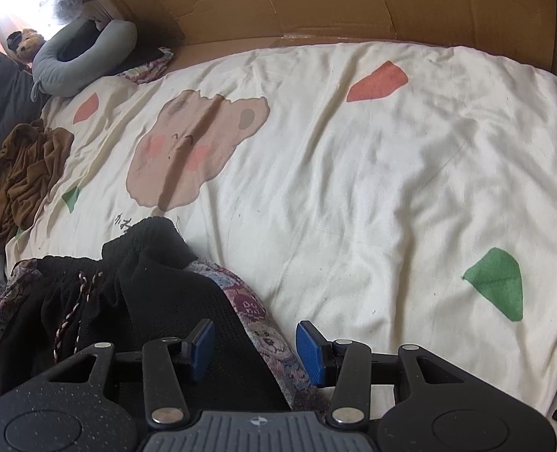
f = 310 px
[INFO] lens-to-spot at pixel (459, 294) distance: 7 inches
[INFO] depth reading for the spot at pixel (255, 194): 11 inches
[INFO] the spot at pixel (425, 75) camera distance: 11 inches
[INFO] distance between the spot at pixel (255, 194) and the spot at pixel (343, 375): 9 inches
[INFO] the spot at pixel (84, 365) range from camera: 3 inches
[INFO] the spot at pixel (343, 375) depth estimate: 3 inches
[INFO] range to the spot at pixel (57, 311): 10 inches
